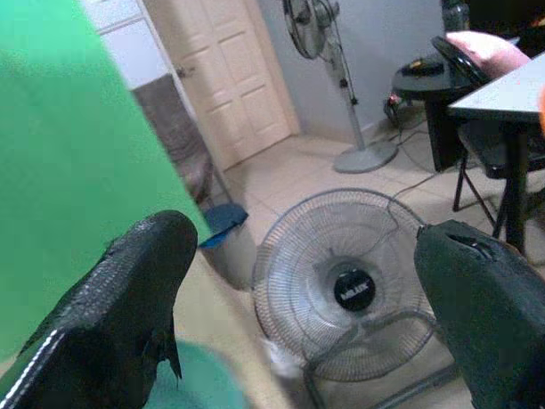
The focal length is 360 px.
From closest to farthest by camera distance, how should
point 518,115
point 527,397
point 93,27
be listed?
point 527,397 < point 93,27 < point 518,115

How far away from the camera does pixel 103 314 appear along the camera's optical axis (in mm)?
61

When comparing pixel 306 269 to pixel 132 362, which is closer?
pixel 132 362

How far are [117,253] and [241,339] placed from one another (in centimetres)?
27.3

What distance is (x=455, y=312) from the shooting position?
0.259 feet

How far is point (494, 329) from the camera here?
0.068 metres

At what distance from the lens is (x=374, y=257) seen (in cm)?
83.4

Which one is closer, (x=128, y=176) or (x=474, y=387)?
(x=474, y=387)

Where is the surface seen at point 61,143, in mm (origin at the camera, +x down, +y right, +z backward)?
(-67, -232, -400)

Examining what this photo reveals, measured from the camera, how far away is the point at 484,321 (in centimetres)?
7.0

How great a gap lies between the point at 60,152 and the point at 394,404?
2.765 feet

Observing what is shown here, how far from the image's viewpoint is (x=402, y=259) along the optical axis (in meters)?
0.828

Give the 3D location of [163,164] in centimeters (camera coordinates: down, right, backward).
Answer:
(-4.9, -13.5, -45.1)

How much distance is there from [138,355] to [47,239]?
1.393 feet

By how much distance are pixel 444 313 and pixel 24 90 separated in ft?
1.439

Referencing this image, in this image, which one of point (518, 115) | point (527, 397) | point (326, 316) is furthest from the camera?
point (326, 316)

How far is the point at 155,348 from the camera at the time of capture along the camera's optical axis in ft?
0.236

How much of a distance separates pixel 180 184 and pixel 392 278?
0.563 metres

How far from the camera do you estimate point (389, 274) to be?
82.4cm

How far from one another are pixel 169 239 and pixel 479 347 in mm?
69

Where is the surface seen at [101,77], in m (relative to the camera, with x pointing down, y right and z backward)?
(-0.140, -0.188, -0.399)

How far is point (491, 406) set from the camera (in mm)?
69

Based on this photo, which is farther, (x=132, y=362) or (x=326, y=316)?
(x=326, y=316)
